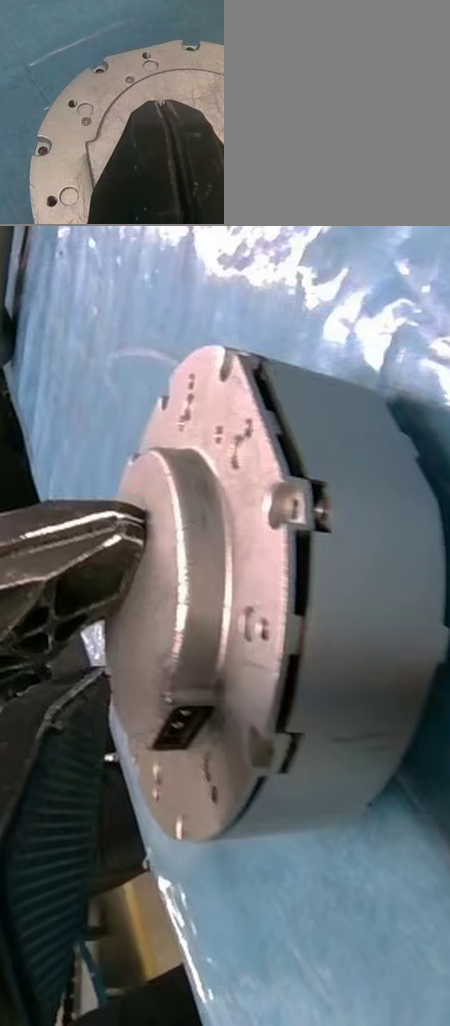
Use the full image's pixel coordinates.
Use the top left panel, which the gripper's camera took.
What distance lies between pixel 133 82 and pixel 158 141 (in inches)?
2.14

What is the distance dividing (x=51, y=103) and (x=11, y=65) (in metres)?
0.032

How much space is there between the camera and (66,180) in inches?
4.31

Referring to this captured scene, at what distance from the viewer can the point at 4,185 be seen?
143 mm

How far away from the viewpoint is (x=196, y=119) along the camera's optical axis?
0.274 feet

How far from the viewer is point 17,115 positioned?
0.527 feet

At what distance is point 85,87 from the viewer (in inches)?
4.97

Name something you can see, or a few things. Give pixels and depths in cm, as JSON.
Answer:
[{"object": "lid", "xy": [66, 166], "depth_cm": 11.2}]

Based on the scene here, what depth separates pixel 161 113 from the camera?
89 mm

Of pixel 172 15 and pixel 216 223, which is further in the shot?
pixel 172 15

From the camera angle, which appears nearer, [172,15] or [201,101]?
[201,101]

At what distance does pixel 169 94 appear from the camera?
0.400 feet

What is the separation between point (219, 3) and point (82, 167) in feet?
0.447

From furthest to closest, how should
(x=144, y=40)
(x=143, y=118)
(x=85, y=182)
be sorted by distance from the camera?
(x=144, y=40) → (x=85, y=182) → (x=143, y=118)

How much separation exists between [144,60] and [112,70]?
0.012 meters

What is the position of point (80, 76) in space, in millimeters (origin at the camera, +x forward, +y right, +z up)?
(129, -11, 13)

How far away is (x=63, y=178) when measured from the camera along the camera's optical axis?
0.361 ft

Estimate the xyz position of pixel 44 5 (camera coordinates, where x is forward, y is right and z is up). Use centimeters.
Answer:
(20.1, -3.8, 6.0)
